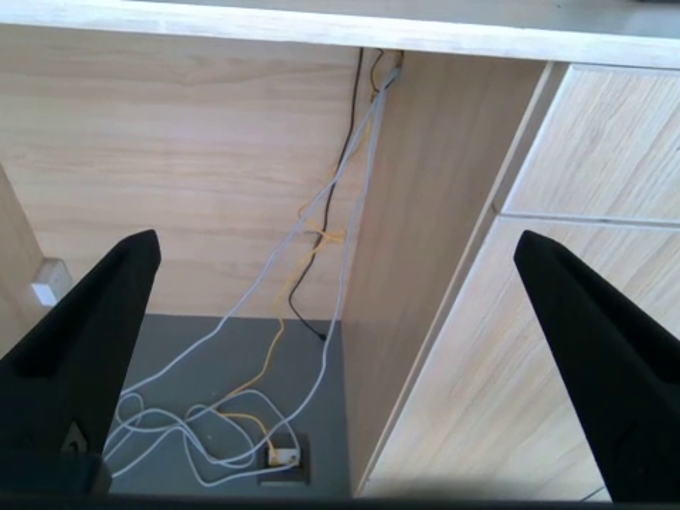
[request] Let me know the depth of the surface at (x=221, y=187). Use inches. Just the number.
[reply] 38.4
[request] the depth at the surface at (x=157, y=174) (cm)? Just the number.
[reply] 94.5
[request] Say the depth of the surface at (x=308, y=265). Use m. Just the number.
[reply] 1.141
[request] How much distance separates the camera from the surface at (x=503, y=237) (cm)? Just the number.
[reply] 41.9
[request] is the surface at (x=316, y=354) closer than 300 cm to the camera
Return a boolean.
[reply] true
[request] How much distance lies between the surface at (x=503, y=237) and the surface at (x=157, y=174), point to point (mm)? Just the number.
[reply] 752
